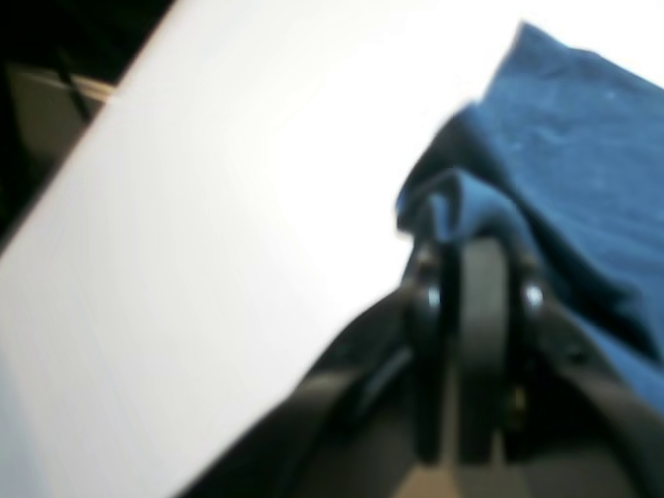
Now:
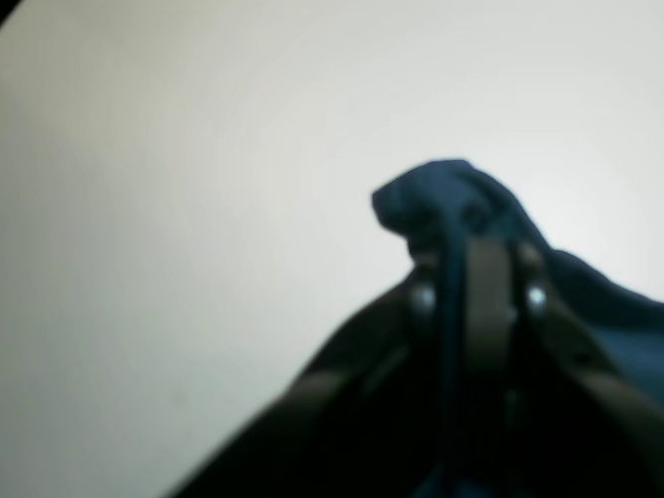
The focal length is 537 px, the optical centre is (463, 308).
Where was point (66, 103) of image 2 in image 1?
[194, 115]
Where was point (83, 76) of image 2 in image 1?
[205, 94]
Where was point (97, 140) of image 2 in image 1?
[222, 149]
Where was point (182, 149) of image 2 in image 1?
[288, 161]
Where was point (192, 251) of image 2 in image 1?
[302, 240]
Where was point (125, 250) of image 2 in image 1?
[253, 236]
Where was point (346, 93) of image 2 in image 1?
[410, 126]
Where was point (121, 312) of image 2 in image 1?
[254, 281]
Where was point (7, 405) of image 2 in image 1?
[178, 342]
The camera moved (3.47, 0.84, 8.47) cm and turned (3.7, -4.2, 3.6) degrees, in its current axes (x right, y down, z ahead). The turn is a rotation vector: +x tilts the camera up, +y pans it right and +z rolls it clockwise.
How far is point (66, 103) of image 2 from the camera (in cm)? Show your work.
Same point in image 1: (194, 115)
Lens distortion: small
Without the rotation = (194, 115) rotated by (-3.7, 4.2, -3.6) degrees = (236, 174)
Disparity in x = 236 - 66 = 170 px
Pixels from centre = 236 - 463 = -227 px
Depth = (focal length · move right - pixels from centre · move ahead) / disparity = (537 · 3.47 - (-227) · 8.47) / 170 = (1863.39 - (-1922.69)) / 170 = 3786.08 / 170 = 22.3 cm
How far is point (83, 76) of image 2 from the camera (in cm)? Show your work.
Same point in image 1: (205, 94)
Lens distortion: small
Without the rotation = (205, 94) rotated by (-3.7, 4.2, -3.6) degrees = (246, 154)
Disparity in x = 246 - 83 = 163 px
Pixels from centre = 246 - 463 = -217 px
Depth = (focal length · move right - pixels from centre · move ahead) / disparity = (537 · 3.47 - (-217) · 8.47) / 163 = (1863.39 - (-1837.99)) / 163 = 3701.38 / 163 = 22.7 cm
